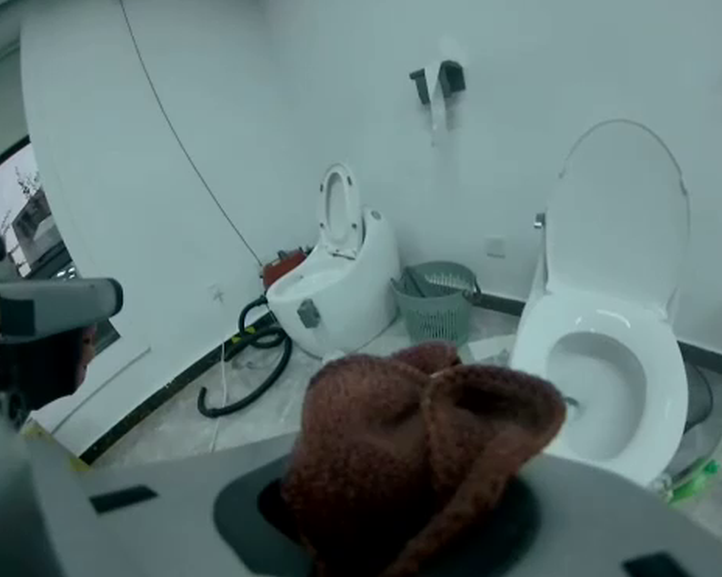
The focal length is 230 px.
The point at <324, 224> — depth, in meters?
1.206 m

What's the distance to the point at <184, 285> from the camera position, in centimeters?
124.1 cm

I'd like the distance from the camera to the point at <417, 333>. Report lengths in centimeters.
98.7 cm

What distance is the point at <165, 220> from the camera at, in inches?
43.8 in

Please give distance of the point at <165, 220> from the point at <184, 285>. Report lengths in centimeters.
39.0 cm

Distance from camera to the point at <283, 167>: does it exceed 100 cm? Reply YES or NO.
YES

